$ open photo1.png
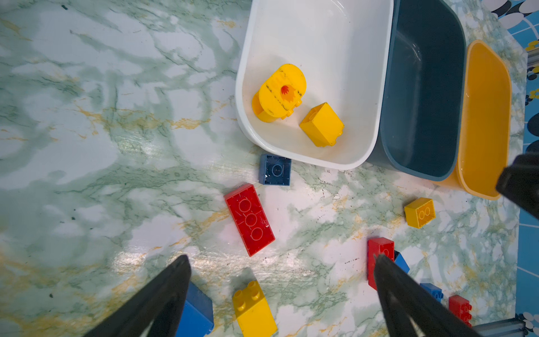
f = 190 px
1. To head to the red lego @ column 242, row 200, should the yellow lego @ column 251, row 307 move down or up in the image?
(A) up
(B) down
A
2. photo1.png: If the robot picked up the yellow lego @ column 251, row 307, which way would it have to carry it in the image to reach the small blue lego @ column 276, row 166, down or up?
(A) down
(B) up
B
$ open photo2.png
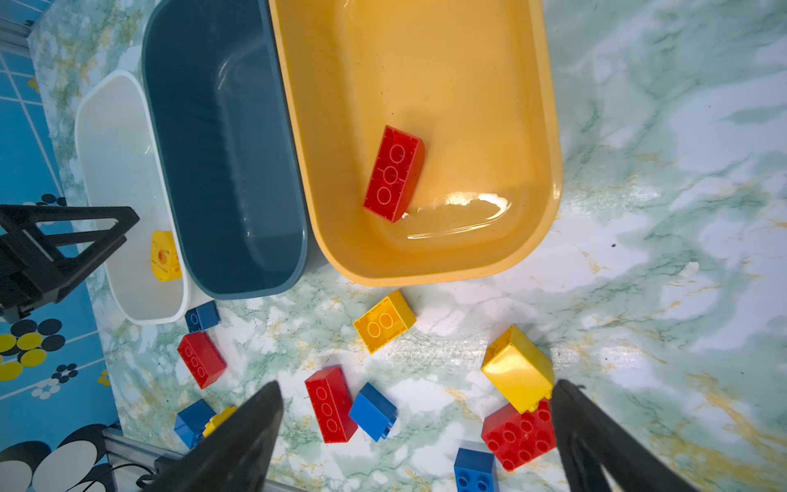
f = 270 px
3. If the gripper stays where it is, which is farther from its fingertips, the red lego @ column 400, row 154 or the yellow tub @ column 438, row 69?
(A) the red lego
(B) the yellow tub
B
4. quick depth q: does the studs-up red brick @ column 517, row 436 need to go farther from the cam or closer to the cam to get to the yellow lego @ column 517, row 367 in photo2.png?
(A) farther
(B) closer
A
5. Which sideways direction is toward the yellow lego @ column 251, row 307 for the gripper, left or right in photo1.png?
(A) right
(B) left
B
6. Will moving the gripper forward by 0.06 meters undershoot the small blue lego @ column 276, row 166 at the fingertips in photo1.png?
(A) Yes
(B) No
A
